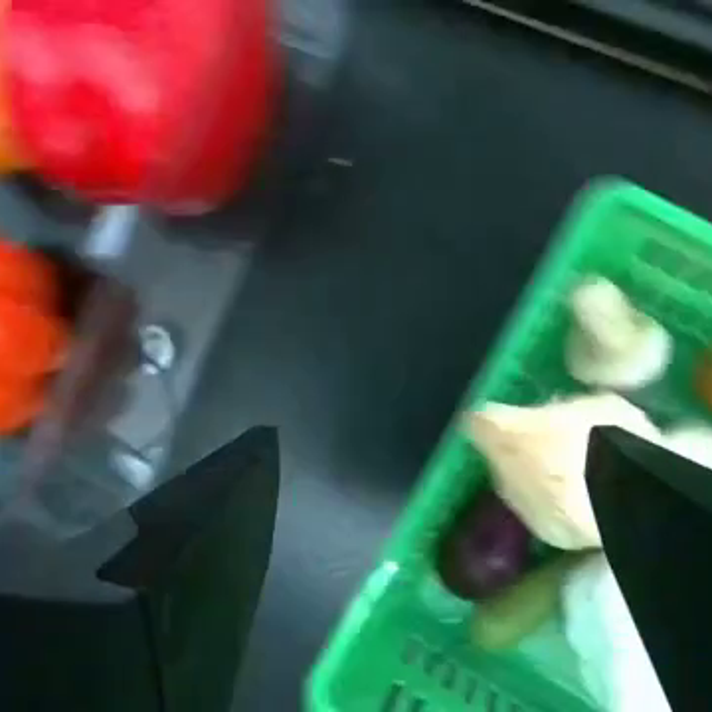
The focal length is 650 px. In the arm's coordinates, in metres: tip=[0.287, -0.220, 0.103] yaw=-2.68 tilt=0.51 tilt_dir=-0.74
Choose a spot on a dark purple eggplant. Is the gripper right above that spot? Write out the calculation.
Dark purple eggplant: at (489, 538)
Where the gripper would land: (473, 454)
Error right in the picture: about 0.002 m
Error up in the picture: about -0.025 m
Picture right, in the arm's axes = (cos(yaw), sin(yaw)) = (cos(-2.68), sin(-2.68)) = (-0.895, -0.445)
Picture up, in the arm's axes = (-sin(yaw), cos(yaw)) = (0.445, -0.895)
Move = error right * picture right + error up * picture up = 0.002 * (-0.895, -0.445) + (-0.025) * (0.445, -0.895) = (-0.013, 0.021) m
Goal = tip + move = (0.287, -0.220) + (-0.013, 0.021) = (0.274, -0.199) m
Distance to move = sqrt((-0.013)^2 + 0.021^2) = 0.025 m
Lined up (within 0.02 m)? 0.025 >= 0.02, so no
